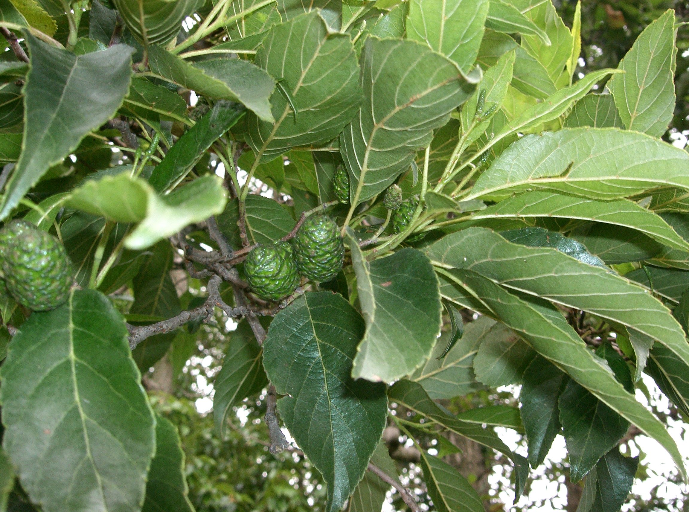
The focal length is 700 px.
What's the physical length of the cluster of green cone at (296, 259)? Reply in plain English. I'd guess 3.3 centimeters.
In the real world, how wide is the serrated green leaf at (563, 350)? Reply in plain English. Just about 2.9 centimeters.
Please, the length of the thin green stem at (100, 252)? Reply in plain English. Approximately 2.0 centimeters.
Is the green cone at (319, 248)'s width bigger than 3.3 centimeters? no
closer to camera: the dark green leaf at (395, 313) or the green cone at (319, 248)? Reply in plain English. The dark green leaf is the nearer one.
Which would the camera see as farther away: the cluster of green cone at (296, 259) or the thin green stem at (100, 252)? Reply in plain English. The more distant is the cluster of green cone.
